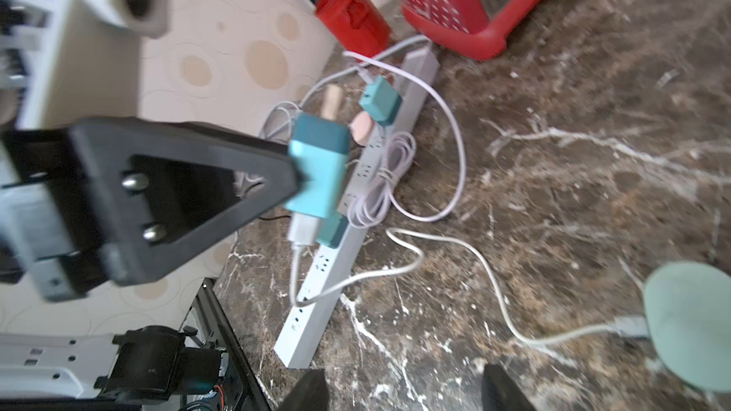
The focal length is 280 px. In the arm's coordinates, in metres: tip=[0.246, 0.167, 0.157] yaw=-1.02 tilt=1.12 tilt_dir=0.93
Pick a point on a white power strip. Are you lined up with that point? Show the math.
White power strip: at (296, 344)
Going straight down, the gripper lands at: (536, 390)
Error right in the picture ≈ -0.255 m
Error up in the picture ≈ 0.045 m
Picture right, in the arm's axes = (cos(yaw), sin(yaw)) = (cos(-1.02), sin(-1.02)) = (0.523, -0.852)
Picture up, in the arm's axes = (-sin(yaw), cos(yaw)) = (0.852, 0.523)
Move = error right × picture right + error up × picture up = -0.255 × (0.523, -0.852) + 0.045 × (0.852, 0.523) = (-0.095, 0.241) m
Target = tip + move = (0.246, 0.167) + (-0.095, 0.241) = (0.151, 0.408) m
Length of the move = √((-0.095)² + 0.241²) = 0.259 m
Lined up (within 0.02 m)? 0.259 ≥ 0.02, so no
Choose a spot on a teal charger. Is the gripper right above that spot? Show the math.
Teal charger: at (321, 138)
Going straight down, the gripper lands at: (536, 390)
Error right in the picture ≈ -0.023 m
Error up in the picture ≈ 0.092 m
Picture right, in the arm's axes = (cos(yaw), sin(yaw)) = (cos(-1.02), sin(-1.02)) = (0.523, -0.852)
Picture up, in the arm's axes = (-sin(yaw), cos(yaw)) = (0.852, 0.523)
Move = error right × picture right + error up × picture up = -0.023 × (0.523, -0.852) + 0.092 × (0.852, 0.523) = (0.066, 0.068) m
Target = tip + move = (0.246, 0.167) + (0.066, 0.068) = (0.312, 0.235) m
Length of the move = √(0.066² + 0.068²) = 0.095 m
Lined up (within 0.02 m)? 0.095 ≥ 0.02, so no
